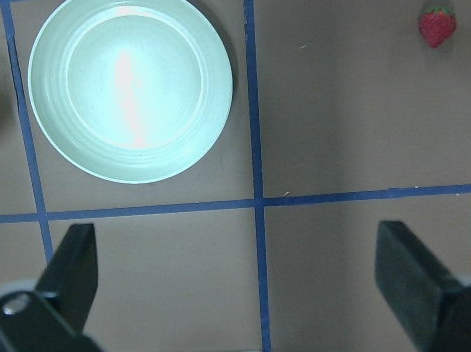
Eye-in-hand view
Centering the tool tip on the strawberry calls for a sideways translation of 194mm right.
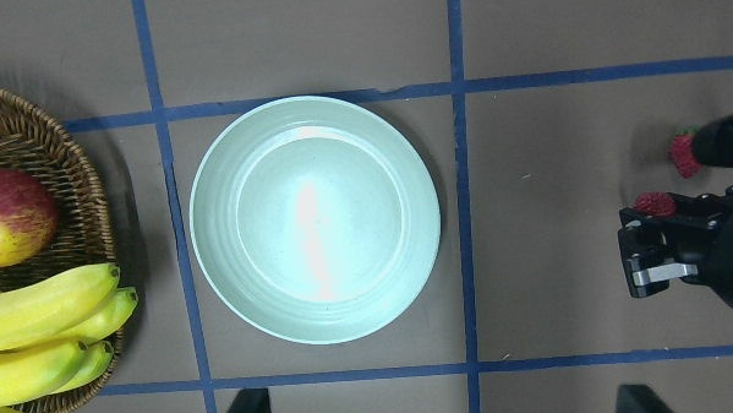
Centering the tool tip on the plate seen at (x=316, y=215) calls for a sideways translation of 88mm left.
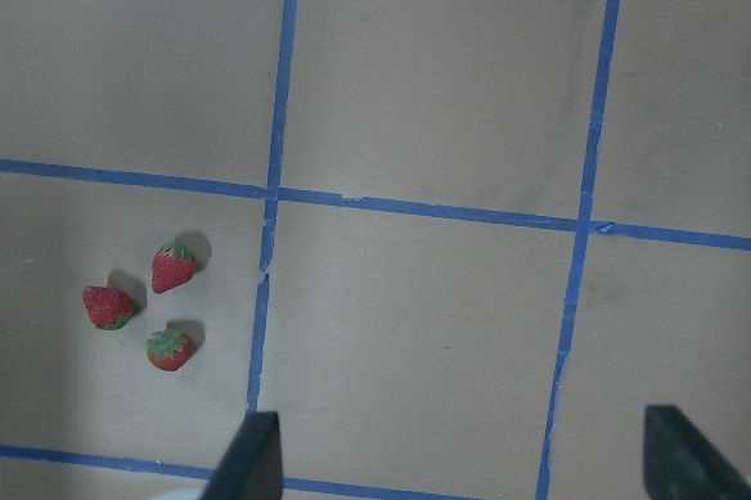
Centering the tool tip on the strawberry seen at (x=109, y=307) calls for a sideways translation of 243mm left.
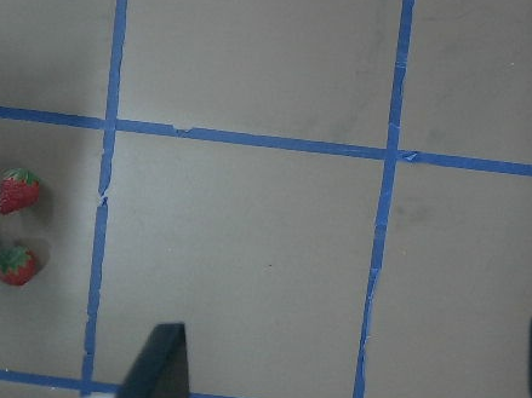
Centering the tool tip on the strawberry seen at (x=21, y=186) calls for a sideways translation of 254mm left.
